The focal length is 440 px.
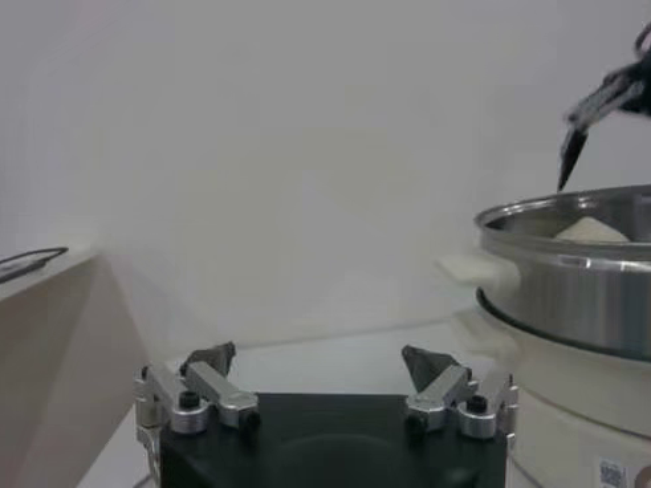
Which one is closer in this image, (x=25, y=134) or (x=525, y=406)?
(x=525, y=406)

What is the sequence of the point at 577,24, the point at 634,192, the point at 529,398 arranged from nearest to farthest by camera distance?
the point at 529,398 → the point at 634,192 → the point at 577,24

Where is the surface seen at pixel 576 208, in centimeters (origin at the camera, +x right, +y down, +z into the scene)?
(27.1, -3.8, 48.4)

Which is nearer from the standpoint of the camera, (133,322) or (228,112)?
(228,112)

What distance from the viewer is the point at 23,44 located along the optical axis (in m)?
0.637

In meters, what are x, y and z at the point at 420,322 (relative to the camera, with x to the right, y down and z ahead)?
(0.157, 0.131, 0.730)

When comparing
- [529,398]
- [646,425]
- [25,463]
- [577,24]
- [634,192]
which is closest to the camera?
[646,425]

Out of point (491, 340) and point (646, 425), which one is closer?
point (646, 425)

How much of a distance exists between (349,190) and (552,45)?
368 mm

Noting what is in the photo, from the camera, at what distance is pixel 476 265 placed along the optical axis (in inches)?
14.05

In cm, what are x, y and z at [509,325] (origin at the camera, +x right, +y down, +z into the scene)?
(14.6, 6.5, 35.2)

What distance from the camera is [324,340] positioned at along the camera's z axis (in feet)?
2.350

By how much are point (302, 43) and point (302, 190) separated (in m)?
0.219

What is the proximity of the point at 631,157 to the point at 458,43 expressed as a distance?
32.2 cm

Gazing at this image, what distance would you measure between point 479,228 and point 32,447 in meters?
0.863

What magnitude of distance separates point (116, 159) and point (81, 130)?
69 mm

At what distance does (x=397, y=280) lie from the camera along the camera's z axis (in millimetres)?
721

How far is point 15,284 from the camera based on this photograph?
0.486 m

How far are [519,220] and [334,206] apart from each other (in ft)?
0.968

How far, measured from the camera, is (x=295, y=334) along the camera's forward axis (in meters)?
0.732

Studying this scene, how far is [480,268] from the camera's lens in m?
0.351

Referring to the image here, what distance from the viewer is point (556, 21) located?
65.7cm

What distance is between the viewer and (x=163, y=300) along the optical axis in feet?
2.357
